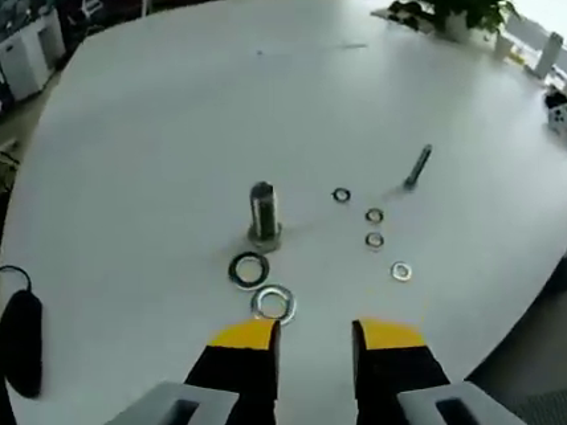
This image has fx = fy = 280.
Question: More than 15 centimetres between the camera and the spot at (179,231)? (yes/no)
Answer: yes

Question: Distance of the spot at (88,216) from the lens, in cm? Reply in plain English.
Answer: It's about 26.4 centimetres away.

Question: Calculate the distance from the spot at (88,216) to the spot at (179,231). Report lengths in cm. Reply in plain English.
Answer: 12.4 centimetres

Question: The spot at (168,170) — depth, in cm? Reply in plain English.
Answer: About 30.4 centimetres from the camera.

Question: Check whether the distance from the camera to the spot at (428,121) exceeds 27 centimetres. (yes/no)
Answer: yes

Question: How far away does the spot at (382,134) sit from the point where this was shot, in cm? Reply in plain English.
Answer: It's 34.5 centimetres away.

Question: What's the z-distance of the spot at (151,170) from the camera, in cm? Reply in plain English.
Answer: About 30.3 centimetres.

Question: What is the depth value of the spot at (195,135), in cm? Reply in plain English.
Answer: The spot at (195,135) sits about 33.7 centimetres away.

